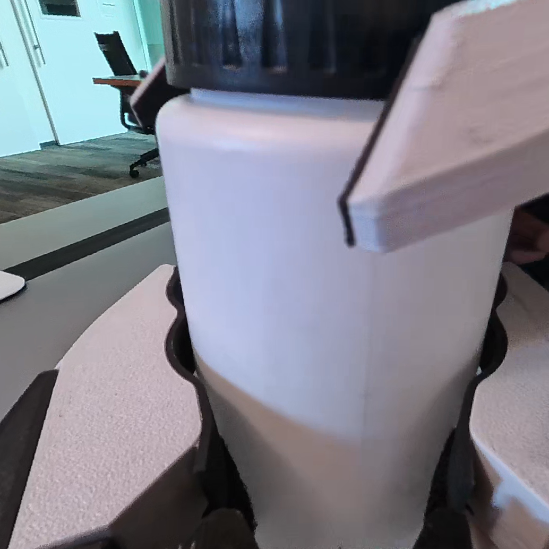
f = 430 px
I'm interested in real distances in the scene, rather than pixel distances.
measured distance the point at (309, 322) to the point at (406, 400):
1.0in
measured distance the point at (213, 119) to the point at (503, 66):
1.6in
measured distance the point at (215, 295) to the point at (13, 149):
211.5in
